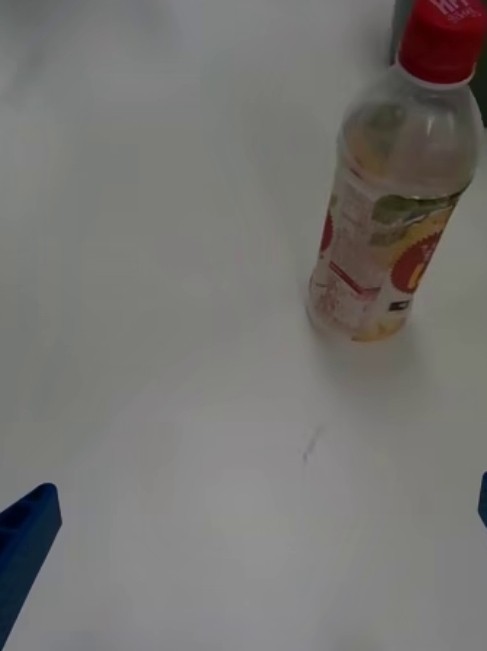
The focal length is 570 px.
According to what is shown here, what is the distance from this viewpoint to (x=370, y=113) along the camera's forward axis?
0.815ft

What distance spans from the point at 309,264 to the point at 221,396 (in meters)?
0.12

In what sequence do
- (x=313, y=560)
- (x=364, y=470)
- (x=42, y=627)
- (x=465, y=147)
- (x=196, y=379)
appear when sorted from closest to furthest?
(x=465, y=147) < (x=42, y=627) < (x=313, y=560) < (x=364, y=470) < (x=196, y=379)

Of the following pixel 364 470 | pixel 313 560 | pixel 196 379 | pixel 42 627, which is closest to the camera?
pixel 42 627

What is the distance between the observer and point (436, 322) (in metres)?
0.39

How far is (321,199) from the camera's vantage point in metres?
0.45

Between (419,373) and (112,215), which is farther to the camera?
(112,215)

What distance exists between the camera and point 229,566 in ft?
1.00

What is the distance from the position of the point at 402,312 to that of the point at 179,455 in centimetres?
16.1

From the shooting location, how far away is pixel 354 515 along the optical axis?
32.0 cm

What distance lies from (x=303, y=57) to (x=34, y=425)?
41.6cm

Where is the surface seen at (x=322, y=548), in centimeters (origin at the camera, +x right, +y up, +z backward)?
(4.3, -12.3, -31.0)

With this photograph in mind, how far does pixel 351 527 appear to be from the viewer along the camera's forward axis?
0.32 meters

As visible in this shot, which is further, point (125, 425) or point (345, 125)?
point (125, 425)

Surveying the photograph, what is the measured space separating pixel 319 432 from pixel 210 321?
0.343 feet

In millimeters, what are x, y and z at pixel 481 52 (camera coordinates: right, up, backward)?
(188, 215, -440)

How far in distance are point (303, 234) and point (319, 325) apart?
0.286ft

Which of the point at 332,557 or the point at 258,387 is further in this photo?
the point at 258,387

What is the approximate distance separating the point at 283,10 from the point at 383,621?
0.56 metres

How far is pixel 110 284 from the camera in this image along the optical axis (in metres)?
0.40

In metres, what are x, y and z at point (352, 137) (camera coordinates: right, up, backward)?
(0.049, 0.085, -0.256)

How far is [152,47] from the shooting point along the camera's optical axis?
21.33 inches

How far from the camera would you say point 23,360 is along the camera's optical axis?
14.09 inches
